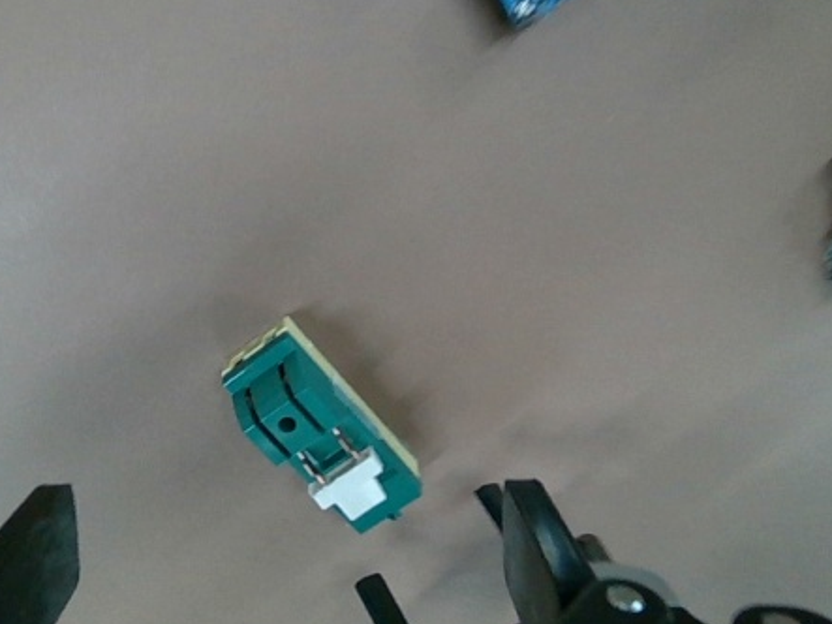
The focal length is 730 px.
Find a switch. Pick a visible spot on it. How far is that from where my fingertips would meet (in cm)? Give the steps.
Where the fingertips would meet: pixel (290, 495), depth: about 16.4 cm
Switch: pixel (318, 427), depth: about 35.5 cm
Forward = object depth - fingertip depth = 35.5 - 16.4 = 19.1 cm
Right of the fingertips: about 0.1 cm
Down from the fingertips: about 3.6 cm
Total distance = sqrt(forward^2 + right^2 + down^2) = sqrt(19.1^2 + 0.1^2 + 3.6^2) = 19.4 cm
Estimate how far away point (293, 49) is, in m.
0.34
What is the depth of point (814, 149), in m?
0.36
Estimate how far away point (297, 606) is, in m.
0.45
